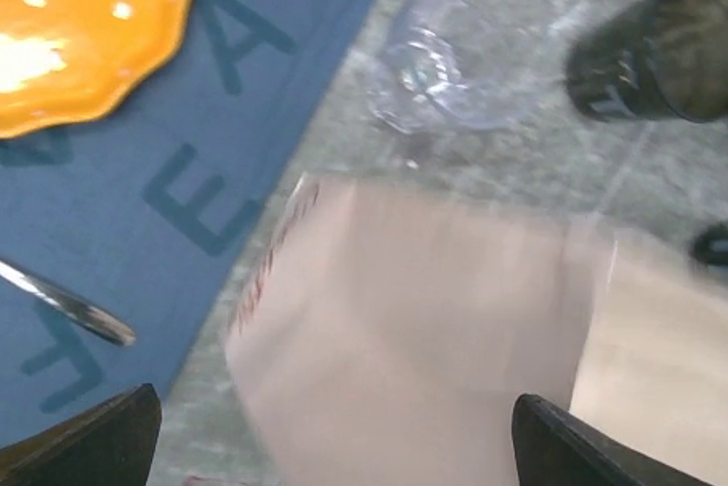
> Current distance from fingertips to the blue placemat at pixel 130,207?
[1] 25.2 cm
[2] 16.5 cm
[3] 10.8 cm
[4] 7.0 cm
1
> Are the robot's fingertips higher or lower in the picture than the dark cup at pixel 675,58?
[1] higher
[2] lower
2
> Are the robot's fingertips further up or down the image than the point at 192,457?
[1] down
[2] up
2
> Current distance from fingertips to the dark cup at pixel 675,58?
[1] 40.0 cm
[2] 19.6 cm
1
